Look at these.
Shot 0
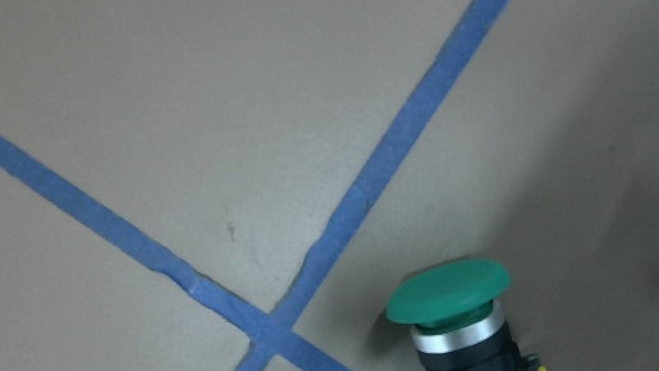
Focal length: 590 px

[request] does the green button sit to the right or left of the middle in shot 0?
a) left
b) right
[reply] b
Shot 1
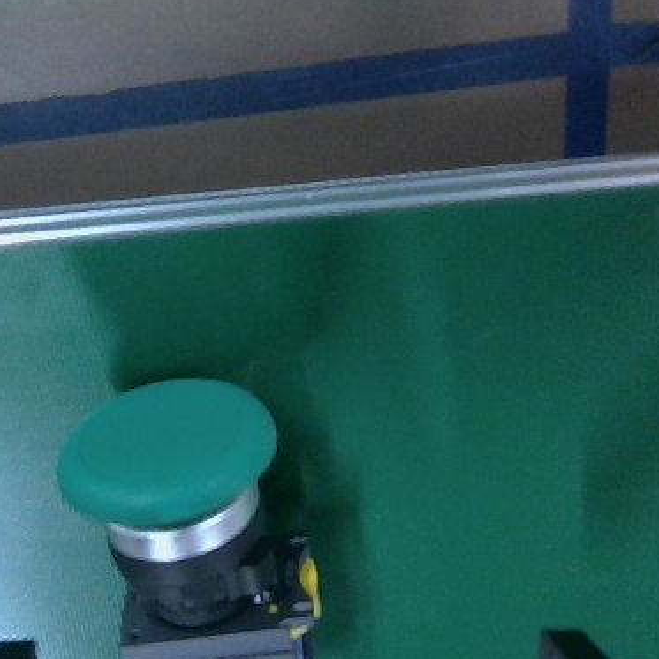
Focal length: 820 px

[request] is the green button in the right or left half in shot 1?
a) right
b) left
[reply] b
